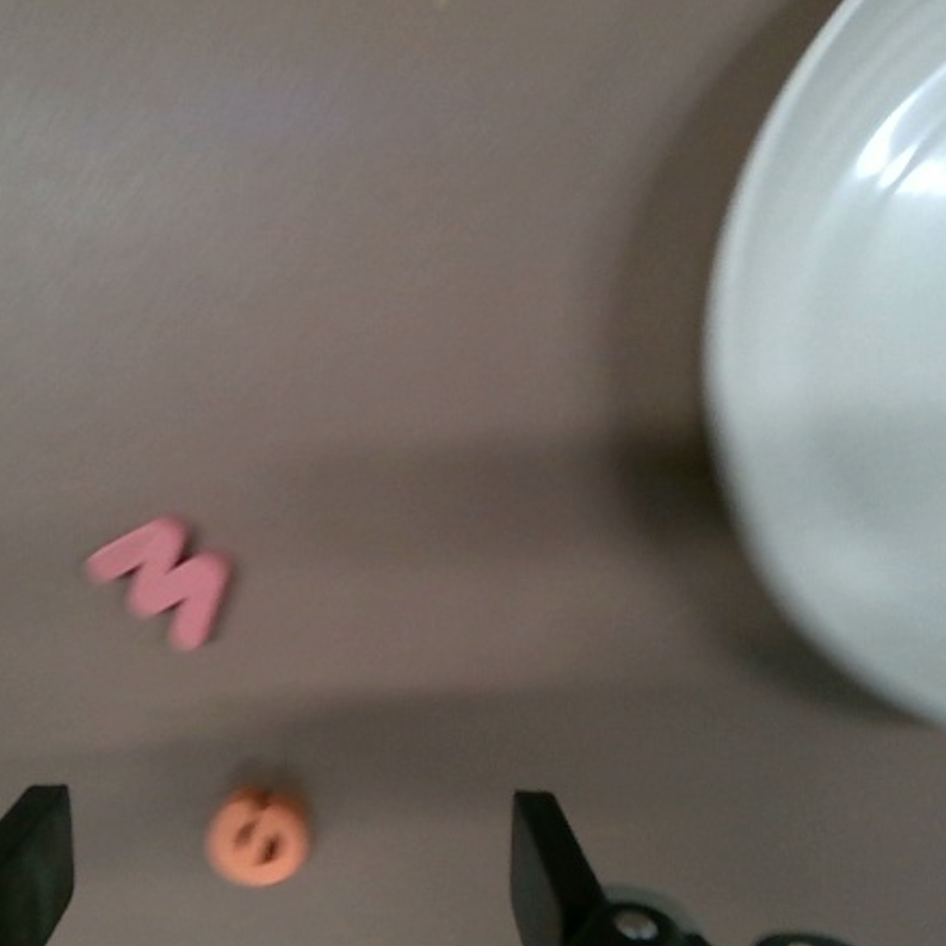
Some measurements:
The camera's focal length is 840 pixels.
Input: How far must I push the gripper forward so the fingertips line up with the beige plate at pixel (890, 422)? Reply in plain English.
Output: The forward distance from the fingertips along the gripper's pointing direction to the beige plate at pixel (890, 422) is 0.044 m.
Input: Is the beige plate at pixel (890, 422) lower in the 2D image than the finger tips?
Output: No.
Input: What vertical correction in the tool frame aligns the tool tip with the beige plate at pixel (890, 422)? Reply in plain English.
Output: In the end effector frame, the vertical misalignment between the approach axis and the beige plate at pixel (890, 422) is 0.077 m up.
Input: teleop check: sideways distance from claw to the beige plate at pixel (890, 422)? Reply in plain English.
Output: The sideways correction needed to align the end effector with the beige plate at pixel (890, 422) is 0.141 m right.
